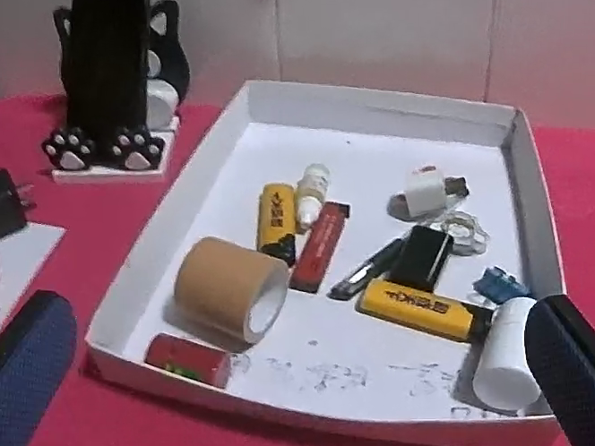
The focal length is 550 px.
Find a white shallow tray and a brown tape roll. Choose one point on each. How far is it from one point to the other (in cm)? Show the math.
White shallow tray: pixel (531, 158), depth: about 40.7 cm
Brown tape roll: pixel (231, 301), depth: about 29.0 cm
Gap in the image plane: about 23.2 cm
Depth gap = 40.7 - 29.0 = 11.7 cm
Total distance = sqrt(gap in the image plane^2 + depth gap^2) = sqrt(23.2^2 + 11.7^2) = 26.0 cm
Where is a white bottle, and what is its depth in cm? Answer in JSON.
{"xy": [504, 355], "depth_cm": 25.3}
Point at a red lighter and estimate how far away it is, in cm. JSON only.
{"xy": [321, 234], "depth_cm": 37.1}
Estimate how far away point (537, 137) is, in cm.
49.0
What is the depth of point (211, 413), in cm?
26.9
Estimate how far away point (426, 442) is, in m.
0.241
